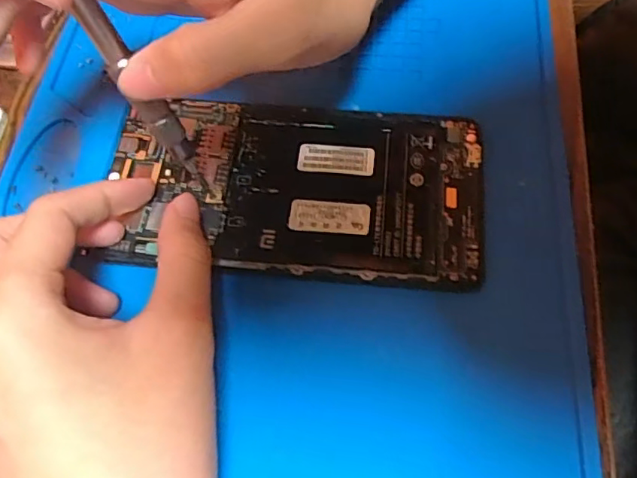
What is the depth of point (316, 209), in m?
0.210
